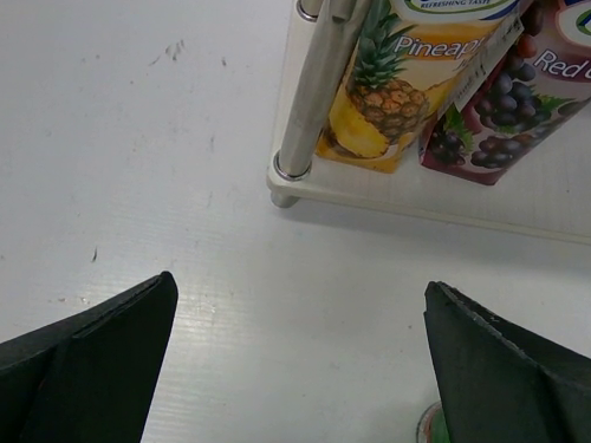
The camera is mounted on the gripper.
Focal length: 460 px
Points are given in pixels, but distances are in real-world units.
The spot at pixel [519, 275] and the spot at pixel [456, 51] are 11 inches apart.
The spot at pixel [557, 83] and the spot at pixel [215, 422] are 13 inches apart.
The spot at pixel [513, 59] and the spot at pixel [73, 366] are 11 inches apart.
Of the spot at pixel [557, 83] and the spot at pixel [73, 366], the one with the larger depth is the spot at pixel [557, 83].
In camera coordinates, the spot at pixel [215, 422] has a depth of 14 inches.
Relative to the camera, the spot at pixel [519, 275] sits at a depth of 17 inches.
